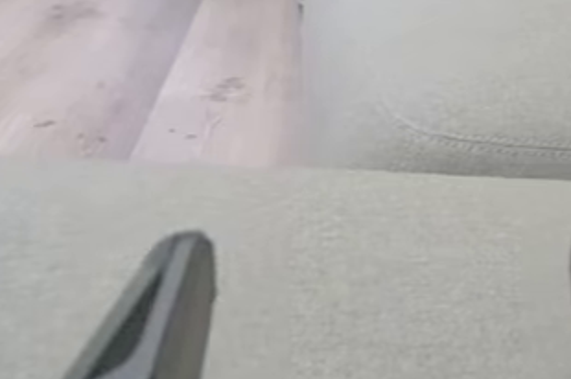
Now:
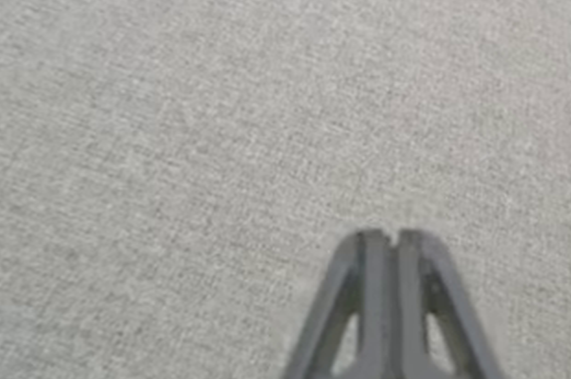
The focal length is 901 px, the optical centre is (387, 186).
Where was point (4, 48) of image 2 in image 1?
out of view
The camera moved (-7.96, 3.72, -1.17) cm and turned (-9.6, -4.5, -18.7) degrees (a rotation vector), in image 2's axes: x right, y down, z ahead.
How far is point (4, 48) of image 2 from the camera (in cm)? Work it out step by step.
Match in image 1: out of view, so can't triangulate
Estimated depth ≈ 22.5 cm
